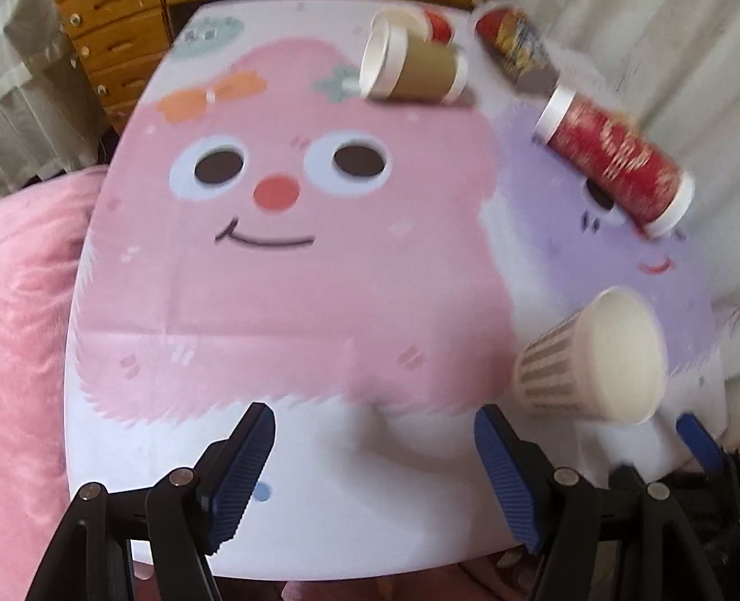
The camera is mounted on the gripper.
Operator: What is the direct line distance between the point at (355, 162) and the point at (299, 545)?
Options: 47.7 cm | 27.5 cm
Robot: 27.5 cm
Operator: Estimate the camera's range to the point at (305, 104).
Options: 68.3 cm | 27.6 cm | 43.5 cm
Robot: 27.6 cm
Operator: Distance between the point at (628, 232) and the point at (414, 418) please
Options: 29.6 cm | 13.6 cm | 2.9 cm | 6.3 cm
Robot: 29.6 cm
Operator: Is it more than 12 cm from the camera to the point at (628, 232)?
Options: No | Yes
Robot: Yes
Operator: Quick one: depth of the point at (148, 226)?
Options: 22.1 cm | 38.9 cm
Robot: 22.1 cm
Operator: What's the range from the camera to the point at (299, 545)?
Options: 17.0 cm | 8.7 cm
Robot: 17.0 cm
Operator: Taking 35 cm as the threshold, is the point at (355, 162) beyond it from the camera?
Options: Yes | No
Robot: No
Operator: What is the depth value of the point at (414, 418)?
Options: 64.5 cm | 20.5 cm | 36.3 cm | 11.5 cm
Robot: 20.5 cm
